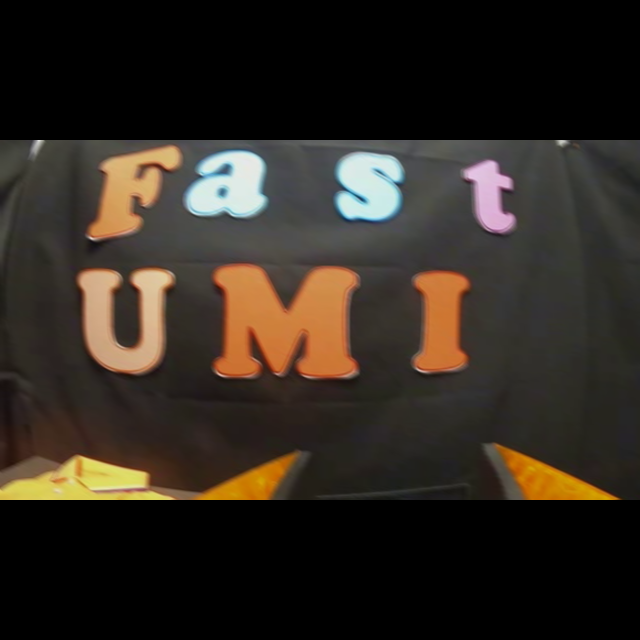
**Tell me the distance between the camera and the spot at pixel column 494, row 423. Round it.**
97 centimeters

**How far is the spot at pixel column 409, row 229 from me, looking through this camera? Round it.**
97 centimeters

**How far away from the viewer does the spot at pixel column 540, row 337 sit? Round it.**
99 centimeters

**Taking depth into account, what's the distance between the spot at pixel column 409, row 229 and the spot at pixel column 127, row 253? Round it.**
83 centimeters

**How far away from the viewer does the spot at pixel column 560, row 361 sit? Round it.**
100 centimeters

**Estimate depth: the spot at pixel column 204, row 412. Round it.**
89 centimeters

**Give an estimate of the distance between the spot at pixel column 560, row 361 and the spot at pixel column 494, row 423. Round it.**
34 centimeters

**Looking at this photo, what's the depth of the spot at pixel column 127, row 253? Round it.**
89 centimeters

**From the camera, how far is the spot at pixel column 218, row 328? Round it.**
90 centimeters

